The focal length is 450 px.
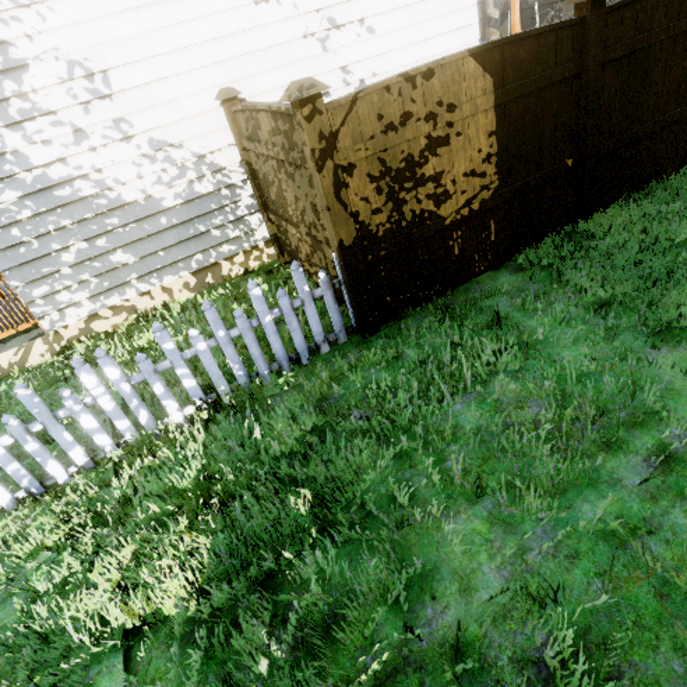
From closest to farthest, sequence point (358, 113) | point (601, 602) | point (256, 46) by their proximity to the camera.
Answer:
point (601, 602), point (358, 113), point (256, 46)

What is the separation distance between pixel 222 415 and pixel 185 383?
542mm

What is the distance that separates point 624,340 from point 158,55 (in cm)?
620

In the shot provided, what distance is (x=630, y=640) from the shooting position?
90.5 inches

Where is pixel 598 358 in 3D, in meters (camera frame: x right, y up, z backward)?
(2.21, -0.12, -3.87)

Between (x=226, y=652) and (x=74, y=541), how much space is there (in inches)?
65.9

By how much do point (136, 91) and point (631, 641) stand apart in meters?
7.07

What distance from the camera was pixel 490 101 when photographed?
4.42 metres

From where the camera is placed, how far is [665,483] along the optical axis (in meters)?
2.87

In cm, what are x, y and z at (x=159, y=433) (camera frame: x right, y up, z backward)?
(-174, -84, -425)

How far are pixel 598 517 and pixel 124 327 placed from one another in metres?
6.59

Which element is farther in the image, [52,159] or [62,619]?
[52,159]

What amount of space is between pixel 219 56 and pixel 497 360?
528cm

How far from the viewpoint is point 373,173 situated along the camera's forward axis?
4.22m

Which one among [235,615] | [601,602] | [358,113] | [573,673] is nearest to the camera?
[573,673]

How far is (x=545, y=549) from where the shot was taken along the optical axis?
2720 mm

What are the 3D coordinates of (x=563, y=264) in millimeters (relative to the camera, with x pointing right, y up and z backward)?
(2495, 903, -5038)

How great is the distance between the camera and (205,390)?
503cm

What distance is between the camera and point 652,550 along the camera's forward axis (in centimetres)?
258

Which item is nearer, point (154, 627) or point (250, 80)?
point (154, 627)

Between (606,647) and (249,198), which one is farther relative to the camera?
(249,198)

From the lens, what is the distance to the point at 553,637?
93.8 inches

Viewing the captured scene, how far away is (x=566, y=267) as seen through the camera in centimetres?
500
